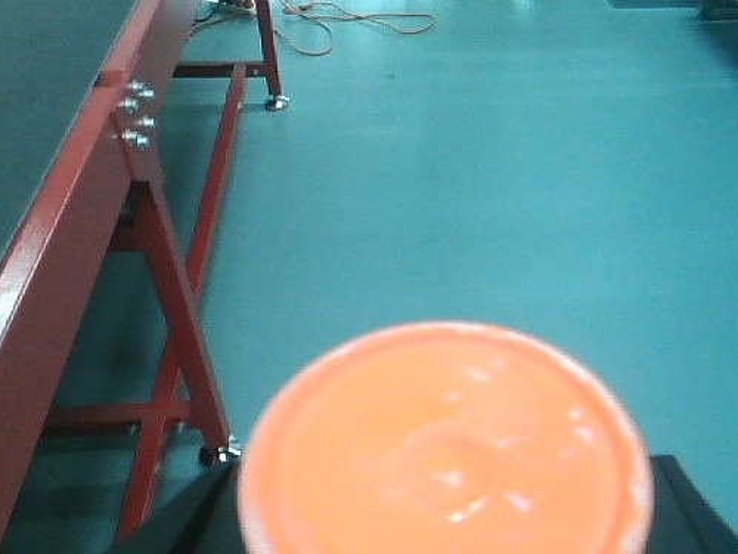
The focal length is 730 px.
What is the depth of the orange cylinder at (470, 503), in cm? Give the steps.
True span: about 5.1 cm
Edges: (238, 503), (651, 503)
Span in pixels = 651 - 238 = 413 px
Distance from the camera = focal length * true span / span in pixels = 730 * 5.1 / 413 = 9.0 cm
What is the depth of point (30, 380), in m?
0.59
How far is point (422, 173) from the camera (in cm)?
204.2
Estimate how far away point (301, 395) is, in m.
0.10
